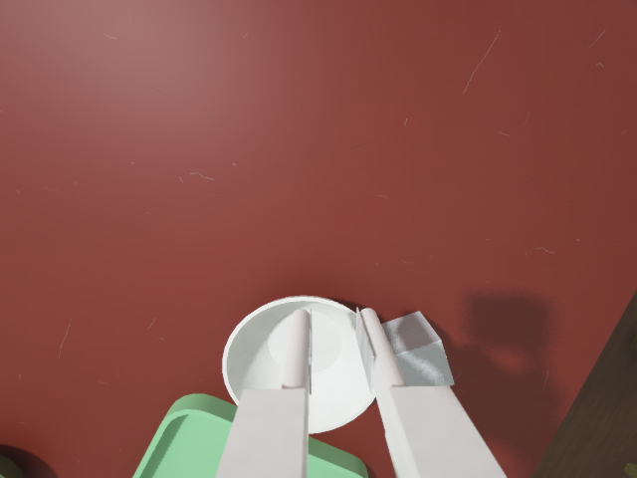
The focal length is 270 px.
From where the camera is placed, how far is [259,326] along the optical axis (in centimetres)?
21.0

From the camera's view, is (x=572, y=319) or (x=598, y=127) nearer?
(x=598, y=127)

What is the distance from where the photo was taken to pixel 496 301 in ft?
0.727

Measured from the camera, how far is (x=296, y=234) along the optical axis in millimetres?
204

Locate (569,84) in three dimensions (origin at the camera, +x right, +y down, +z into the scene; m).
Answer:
(0.170, -0.105, 0.181)

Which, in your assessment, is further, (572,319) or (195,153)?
(572,319)

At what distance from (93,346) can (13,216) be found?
0.116 metres

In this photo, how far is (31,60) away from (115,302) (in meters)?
0.173

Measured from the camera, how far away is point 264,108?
0.595ft

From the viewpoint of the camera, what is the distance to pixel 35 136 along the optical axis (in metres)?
0.184

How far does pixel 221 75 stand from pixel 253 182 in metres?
0.071

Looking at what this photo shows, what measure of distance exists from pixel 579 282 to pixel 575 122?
126 mm

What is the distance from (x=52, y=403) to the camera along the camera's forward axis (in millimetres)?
240

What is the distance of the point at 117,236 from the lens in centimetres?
20.2

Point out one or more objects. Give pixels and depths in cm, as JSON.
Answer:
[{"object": "bowl", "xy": [330, 358], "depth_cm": 22.9}, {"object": "block", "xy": [418, 351], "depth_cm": 18.6}]

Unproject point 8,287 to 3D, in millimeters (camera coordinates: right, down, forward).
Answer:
(-245, 38, 211)

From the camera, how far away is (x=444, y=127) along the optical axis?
187 mm

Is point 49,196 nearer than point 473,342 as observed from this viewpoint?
Yes
